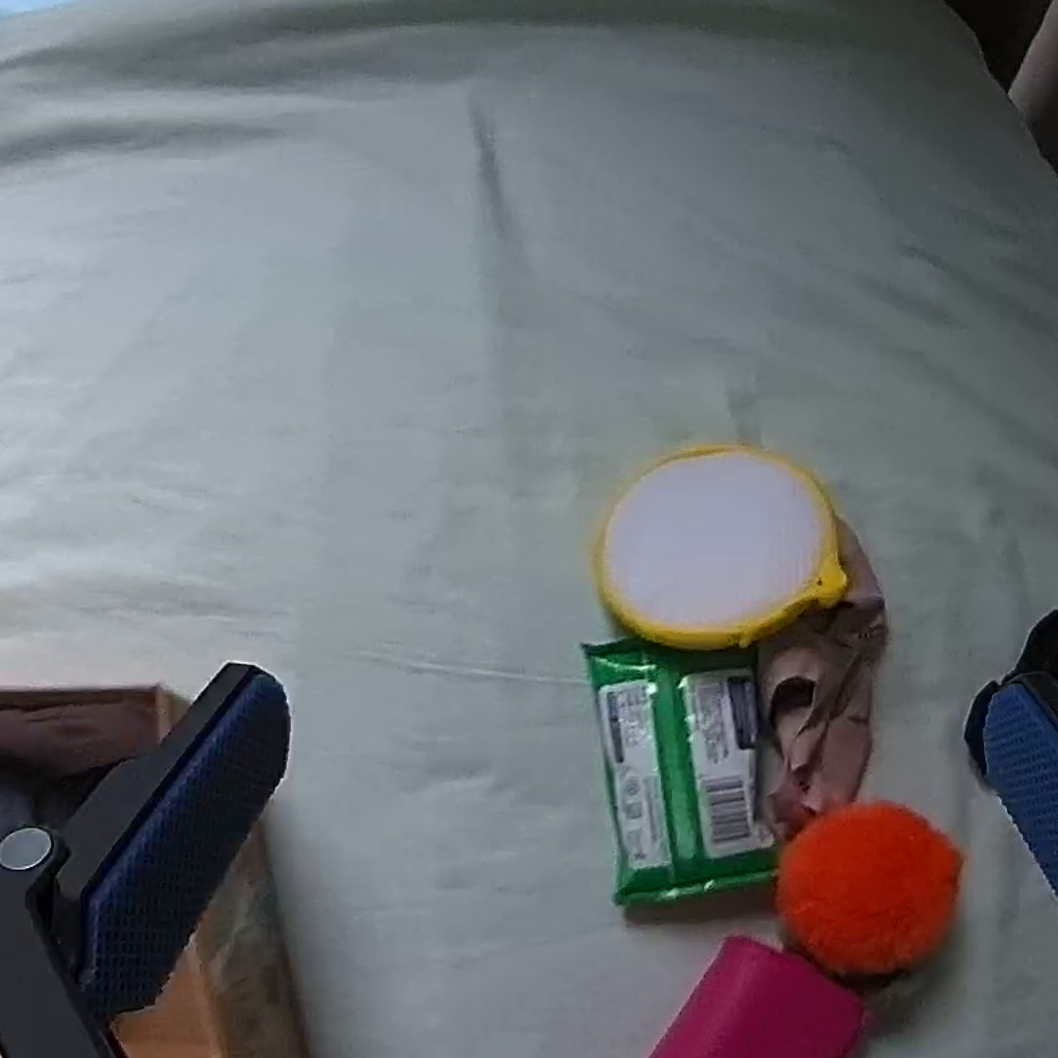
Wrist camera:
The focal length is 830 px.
**Does hugging the right side of the frame give more or less clearance from the orange pom-pom than hugging the left side?**
less

**Which side should I shove the orange pom-pom from, right or left, so it slides out of the frame across the more distant side edge?**
right

